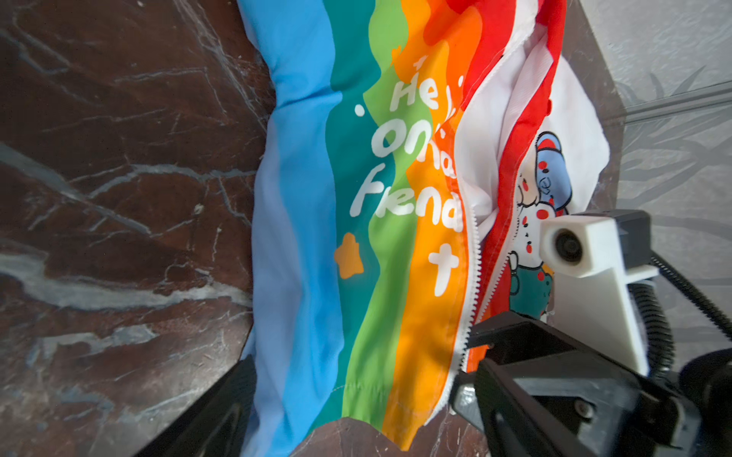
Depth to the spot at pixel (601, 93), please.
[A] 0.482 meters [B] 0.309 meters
A
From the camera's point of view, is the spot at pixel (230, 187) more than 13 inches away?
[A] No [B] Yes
A
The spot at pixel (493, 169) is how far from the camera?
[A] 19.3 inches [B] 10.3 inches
B
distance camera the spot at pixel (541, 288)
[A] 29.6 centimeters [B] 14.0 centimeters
A
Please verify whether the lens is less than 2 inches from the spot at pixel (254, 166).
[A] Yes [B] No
B
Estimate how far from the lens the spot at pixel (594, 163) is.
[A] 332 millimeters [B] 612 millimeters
A
